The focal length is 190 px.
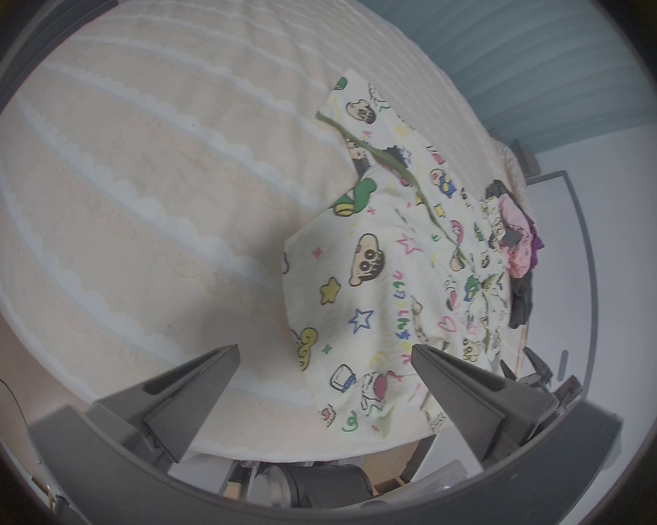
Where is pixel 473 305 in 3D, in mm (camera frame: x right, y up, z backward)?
(259, -78, -276)

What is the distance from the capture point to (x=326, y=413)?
0.460 ft

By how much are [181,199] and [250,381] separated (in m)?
0.14

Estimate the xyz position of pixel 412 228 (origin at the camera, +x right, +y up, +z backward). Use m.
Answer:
(0.102, 0.041, -0.213)

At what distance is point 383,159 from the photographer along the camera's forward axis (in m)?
0.19

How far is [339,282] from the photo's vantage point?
0.497 feet

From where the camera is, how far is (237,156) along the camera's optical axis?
125 mm

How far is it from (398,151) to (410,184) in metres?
0.05

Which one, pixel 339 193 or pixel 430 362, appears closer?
pixel 430 362

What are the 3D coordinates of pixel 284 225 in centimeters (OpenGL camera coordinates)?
(-3.4, 2.9, -14.0)

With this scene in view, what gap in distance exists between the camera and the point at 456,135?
0.38 meters

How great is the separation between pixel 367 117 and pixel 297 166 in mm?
139

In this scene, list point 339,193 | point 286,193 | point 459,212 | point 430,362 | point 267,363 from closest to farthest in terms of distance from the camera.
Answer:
point 430,362, point 267,363, point 286,193, point 339,193, point 459,212

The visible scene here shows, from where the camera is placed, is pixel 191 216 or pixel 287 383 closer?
pixel 191 216

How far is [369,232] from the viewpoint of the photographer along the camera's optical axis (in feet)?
0.56

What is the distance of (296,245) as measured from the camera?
0.454 feet

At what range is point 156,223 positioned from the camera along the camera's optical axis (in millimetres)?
95

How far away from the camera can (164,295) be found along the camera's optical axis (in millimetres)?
94

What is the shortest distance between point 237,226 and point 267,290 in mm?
51

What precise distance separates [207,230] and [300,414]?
0.16m

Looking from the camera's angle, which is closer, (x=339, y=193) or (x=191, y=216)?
(x=191, y=216)

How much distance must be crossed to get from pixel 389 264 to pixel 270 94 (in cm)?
20.9

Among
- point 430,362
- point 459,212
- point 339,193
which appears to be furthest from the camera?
point 459,212
